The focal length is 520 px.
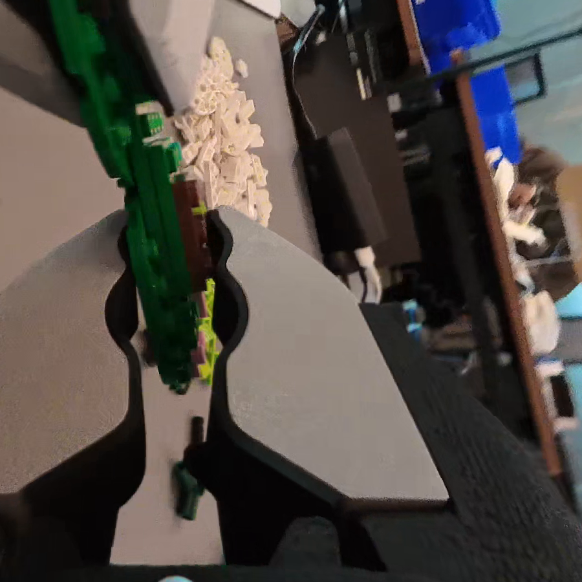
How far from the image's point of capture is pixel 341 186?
43.8 cm

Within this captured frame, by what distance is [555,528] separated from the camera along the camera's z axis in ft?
0.234

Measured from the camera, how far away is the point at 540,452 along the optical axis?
1.654m

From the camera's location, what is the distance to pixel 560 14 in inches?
137.07

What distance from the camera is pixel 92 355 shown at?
3.13 inches

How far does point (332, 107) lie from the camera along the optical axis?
0.551 m

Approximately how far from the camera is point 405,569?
0.208ft

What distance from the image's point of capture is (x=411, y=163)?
2.113m
